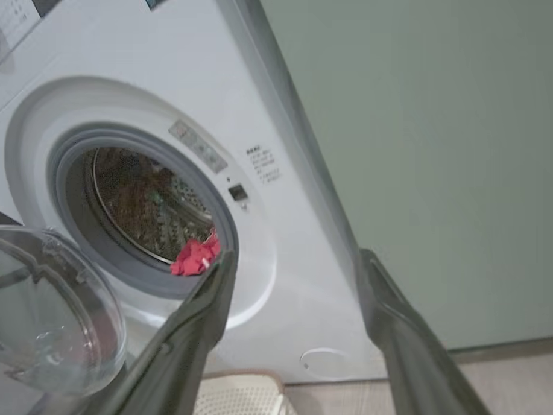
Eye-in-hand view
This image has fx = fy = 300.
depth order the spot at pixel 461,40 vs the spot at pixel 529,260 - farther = spot at pixel 529,260
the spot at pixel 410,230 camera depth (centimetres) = 40
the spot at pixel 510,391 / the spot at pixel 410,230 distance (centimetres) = 38
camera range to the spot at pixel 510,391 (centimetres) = 46
